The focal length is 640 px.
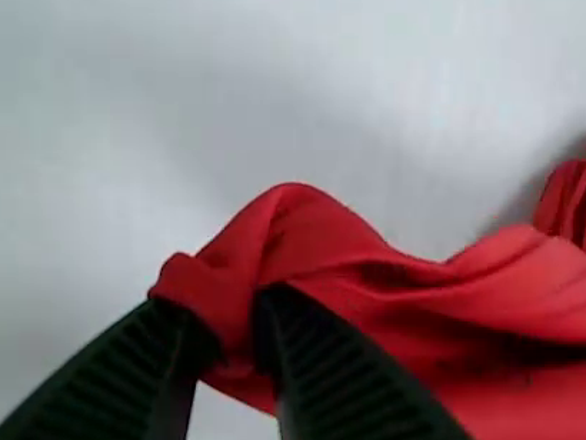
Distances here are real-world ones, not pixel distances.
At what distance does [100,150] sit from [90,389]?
0.198 metres

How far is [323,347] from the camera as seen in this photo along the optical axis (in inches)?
4.40

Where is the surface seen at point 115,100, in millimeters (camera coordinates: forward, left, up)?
(279, 78, 52)

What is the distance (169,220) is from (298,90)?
79 millimetres

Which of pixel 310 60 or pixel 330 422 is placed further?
pixel 310 60

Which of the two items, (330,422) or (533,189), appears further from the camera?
(533,189)

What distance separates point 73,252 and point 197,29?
111 millimetres

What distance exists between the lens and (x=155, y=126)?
27.8 centimetres

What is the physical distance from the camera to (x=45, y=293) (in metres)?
0.279

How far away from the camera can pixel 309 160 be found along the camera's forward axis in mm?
273

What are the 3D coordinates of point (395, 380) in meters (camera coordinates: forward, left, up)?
(0.101, -0.016, -0.025)

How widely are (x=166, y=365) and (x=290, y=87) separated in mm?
187

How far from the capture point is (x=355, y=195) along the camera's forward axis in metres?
0.271

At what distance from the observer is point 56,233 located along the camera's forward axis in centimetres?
27.9

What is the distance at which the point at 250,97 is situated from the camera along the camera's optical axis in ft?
0.903

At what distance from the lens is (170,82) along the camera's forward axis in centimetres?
27.8

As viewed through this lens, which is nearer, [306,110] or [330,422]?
[330,422]

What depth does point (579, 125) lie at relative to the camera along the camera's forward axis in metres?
0.267

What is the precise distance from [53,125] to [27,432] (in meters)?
0.217

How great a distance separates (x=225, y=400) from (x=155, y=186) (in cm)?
9.5

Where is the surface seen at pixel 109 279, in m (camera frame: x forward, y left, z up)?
(0.277, 0.079, -0.026)
